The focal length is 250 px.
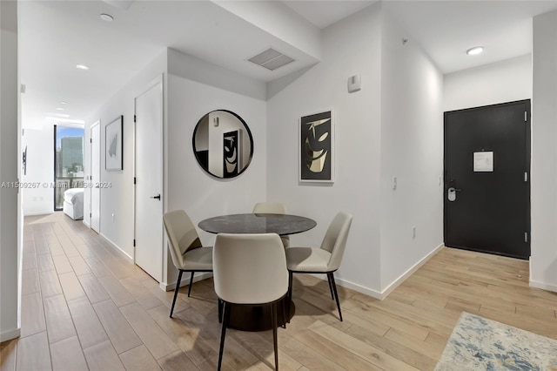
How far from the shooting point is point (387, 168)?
251 centimetres

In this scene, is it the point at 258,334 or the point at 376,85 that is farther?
the point at 376,85

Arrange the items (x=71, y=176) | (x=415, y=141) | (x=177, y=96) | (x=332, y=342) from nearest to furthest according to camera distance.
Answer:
(x=332, y=342), (x=177, y=96), (x=415, y=141), (x=71, y=176)

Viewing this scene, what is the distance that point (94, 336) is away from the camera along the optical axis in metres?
1.84

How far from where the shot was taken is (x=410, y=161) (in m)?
2.99

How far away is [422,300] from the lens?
2.37m

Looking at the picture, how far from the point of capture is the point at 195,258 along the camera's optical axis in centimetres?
215

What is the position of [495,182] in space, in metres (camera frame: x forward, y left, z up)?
(3.62, -3.17, 0.04)

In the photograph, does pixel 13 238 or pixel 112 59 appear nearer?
pixel 13 238

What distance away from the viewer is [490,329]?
6.24 ft

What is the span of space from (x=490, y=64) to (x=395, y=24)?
2137mm

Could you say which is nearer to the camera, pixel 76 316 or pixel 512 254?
pixel 76 316

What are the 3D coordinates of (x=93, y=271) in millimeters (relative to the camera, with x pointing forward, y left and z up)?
(3078, 2295, -1064)

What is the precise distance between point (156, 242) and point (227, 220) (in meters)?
1.07

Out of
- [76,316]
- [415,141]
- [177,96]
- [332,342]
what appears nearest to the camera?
[332,342]

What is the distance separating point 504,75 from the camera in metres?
3.53

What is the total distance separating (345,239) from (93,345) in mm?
1977

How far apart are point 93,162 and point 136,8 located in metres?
4.34

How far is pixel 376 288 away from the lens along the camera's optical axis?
242 cm

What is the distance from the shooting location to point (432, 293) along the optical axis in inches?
98.0

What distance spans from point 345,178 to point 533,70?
2.24 metres

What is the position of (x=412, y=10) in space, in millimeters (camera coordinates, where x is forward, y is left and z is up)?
(2471, -1331, 1738)

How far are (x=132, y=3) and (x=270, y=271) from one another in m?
2.30
